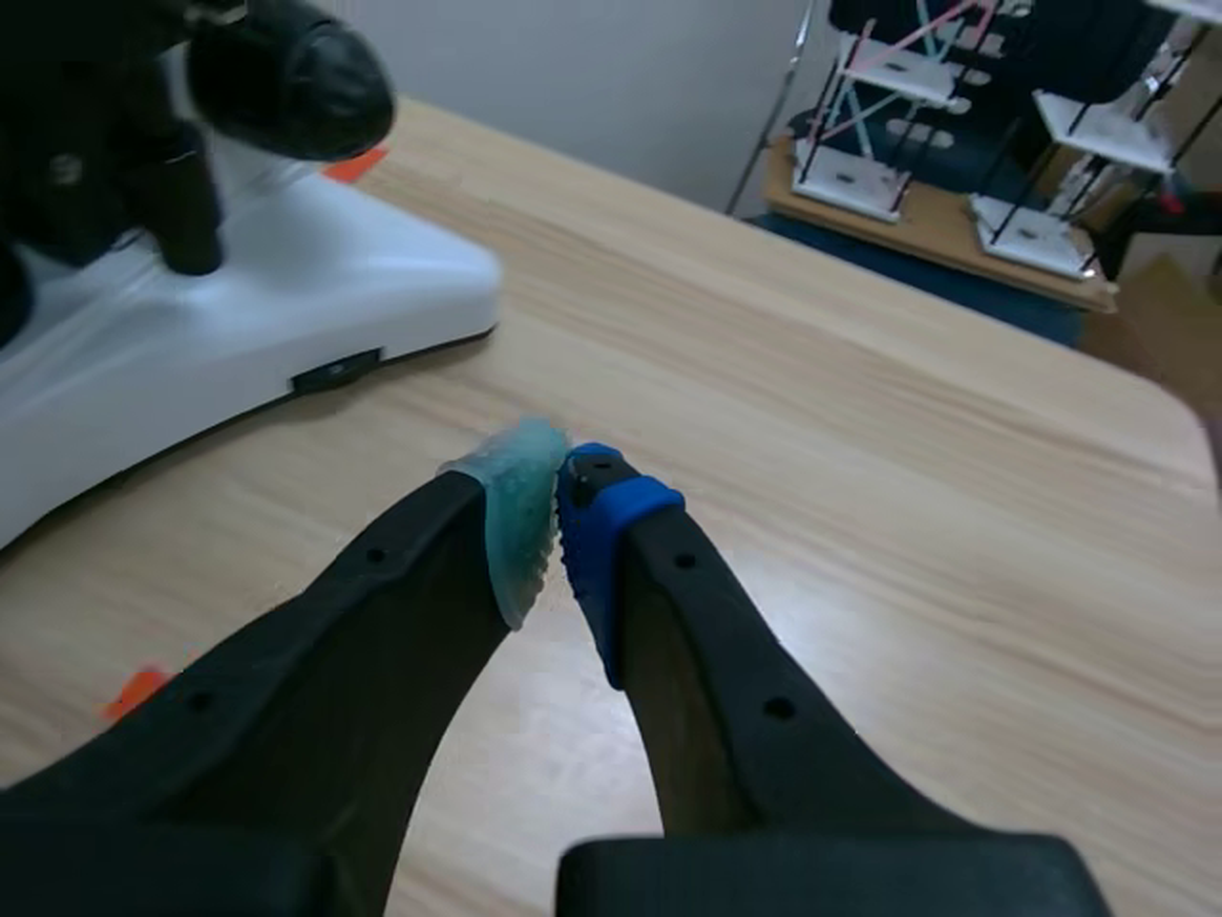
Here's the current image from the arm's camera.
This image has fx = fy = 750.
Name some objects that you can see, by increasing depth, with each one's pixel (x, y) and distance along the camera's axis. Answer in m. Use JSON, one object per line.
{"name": "white microscope", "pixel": [174, 268], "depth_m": 0.253}
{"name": "orange plastic piece", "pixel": [147, 681], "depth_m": 0.255}
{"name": "wooden board", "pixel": [993, 547], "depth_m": 0.368}
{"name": "orange plastic piece", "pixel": [350, 170], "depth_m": 0.451}
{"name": "wooden board", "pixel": [936, 224], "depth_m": 1.098}

